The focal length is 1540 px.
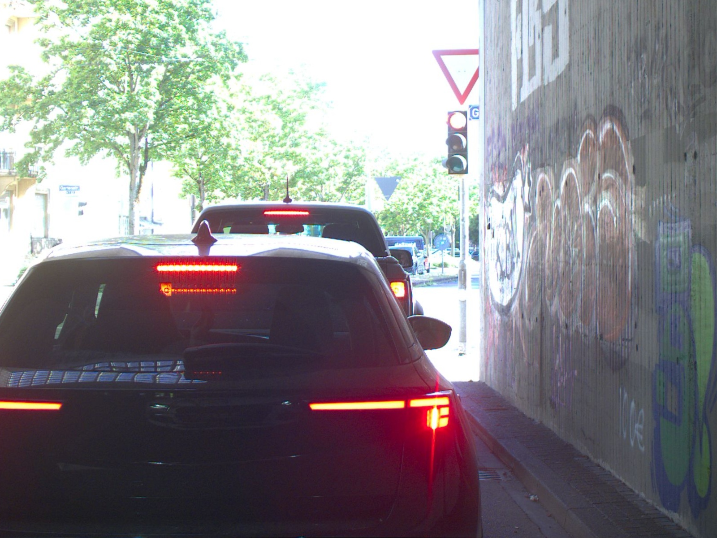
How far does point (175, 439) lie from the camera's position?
4.27 m

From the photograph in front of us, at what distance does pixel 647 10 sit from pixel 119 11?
49.0 metres

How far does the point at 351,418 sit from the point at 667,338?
13.8ft

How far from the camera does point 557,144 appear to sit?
38.5 ft

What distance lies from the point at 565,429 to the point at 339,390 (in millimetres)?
7203

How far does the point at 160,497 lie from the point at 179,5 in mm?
51417

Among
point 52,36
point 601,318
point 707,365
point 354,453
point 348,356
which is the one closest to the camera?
point 354,453

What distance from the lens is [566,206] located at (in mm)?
11372

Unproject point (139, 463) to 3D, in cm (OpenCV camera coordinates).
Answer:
(-61, 54, 430)

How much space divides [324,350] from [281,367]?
202 millimetres

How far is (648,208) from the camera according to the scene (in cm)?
857

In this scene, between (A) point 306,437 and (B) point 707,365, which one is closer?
(A) point 306,437

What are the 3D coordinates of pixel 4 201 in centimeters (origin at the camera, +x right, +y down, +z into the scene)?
(-1416, -267, 6122)

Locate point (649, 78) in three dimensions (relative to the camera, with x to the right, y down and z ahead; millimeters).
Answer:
(1619, -1055, 8573)

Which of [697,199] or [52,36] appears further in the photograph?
[52,36]

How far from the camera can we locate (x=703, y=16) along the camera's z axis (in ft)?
24.2

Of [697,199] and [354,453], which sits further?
[697,199]

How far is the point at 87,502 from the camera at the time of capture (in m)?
4.22

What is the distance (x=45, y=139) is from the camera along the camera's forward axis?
65457 millimetres

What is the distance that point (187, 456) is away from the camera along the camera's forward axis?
430cm

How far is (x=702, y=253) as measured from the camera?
7401 millimetres

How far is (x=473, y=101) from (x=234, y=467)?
51.5 ft

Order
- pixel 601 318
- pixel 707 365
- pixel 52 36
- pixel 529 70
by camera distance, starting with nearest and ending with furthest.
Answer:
pixel 707 365
pixel 601 318
pixel 529 70
pixel 52 36
